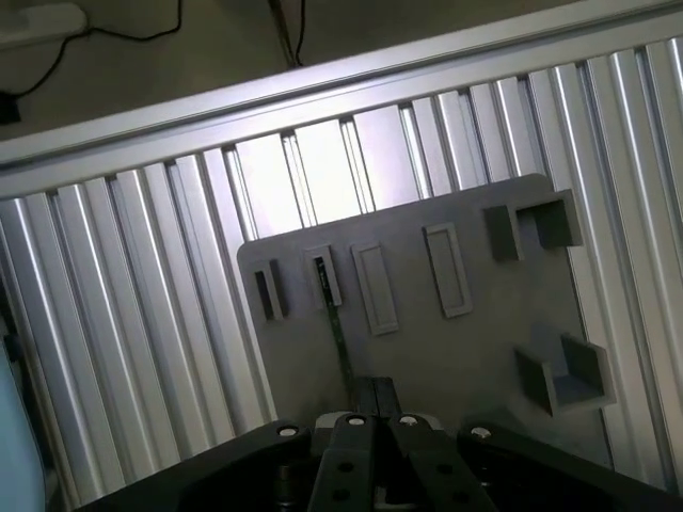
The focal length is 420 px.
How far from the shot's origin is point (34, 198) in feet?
0.893

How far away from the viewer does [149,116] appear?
27.1 cm

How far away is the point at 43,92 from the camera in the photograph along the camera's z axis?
1059 millimetres

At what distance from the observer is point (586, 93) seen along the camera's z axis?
28.2cm

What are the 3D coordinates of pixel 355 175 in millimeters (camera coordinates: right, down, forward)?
(10, -56, 277)

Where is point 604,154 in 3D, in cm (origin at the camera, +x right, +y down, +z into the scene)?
(17.7, -7.2, 28.0)

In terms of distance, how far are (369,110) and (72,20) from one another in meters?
1.153

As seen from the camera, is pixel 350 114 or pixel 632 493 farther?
pixel 350 114

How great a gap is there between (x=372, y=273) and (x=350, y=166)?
7.2 cm

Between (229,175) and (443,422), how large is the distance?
0.215 meters

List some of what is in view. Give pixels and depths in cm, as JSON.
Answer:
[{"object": "slatted aluminium table", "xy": [129, 351], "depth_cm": 27.6}]

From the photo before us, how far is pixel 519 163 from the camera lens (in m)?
0.277

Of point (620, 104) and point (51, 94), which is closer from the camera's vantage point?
point (620, 104)

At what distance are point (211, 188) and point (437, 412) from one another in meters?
0.208

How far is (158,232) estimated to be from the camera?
0.902 ft

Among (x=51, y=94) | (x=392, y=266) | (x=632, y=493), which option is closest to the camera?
(x=632, y=493)

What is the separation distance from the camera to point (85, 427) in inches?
10.90

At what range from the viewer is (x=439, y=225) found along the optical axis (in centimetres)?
26.0
